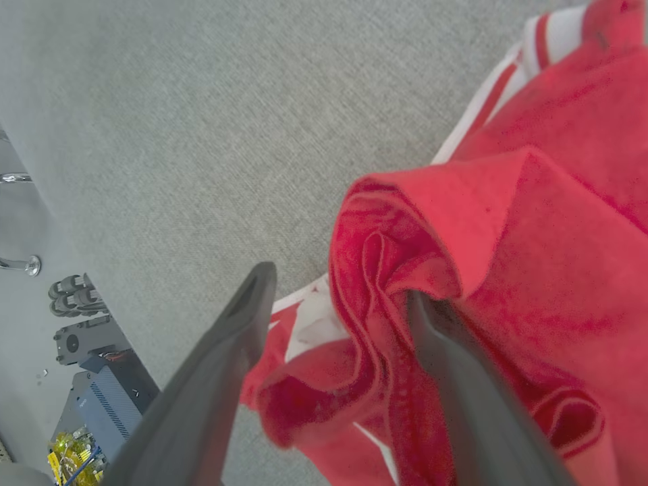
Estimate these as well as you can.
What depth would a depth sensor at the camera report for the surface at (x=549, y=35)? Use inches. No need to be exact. 4 inches
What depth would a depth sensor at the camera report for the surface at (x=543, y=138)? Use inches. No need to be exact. 4 inches
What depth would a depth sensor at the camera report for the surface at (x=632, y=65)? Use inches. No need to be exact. 4 inches
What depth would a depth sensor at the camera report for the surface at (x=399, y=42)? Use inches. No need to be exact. 5 inches
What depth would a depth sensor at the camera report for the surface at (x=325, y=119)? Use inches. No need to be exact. 5 inches
